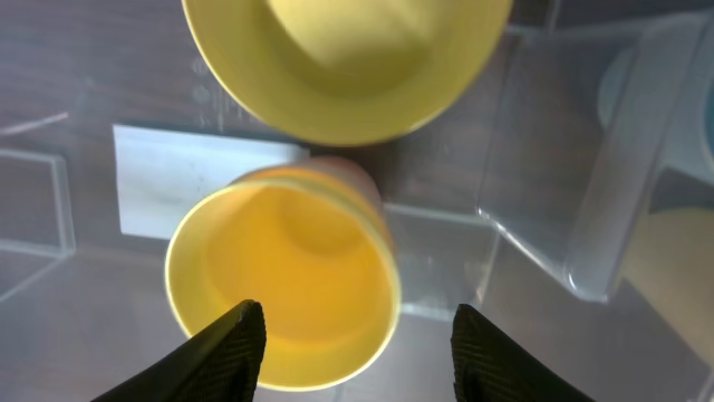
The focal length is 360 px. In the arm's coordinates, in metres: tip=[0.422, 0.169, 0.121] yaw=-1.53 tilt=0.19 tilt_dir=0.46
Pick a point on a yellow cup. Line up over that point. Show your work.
Yellow cup: pixel (346, 70)
Spot straight below the gripper: (371, 203)
Gap right in the picture ~ -0.011 m
Gap up in the picture ~ 0.074 m
Picture right, in the arm's axes = (cos(yaw), sin(yaw)) = (cos(-1.53), sin(-1.53)) = (0.041, -0.999)
Picture up, in the arm's axes = (-sin(yaw), cos(yaw)) = (0.999, 0.041)
Move = gap right * picture right + gap up * picture up = -0.011 * (0.041, -0.999) + 0.074 * (0.999, 0.041) = (0.073, 0.014) m
Target = tip + move = (0.422, 0.169) + (0.073, 0.014) = (0.495, 0.183) m
Length of the move = sqrt(0.073**2 + 0.014**2) = 0.074 m
Already lined up (within 0.02 m)? 0.074 >= 0.02, so no
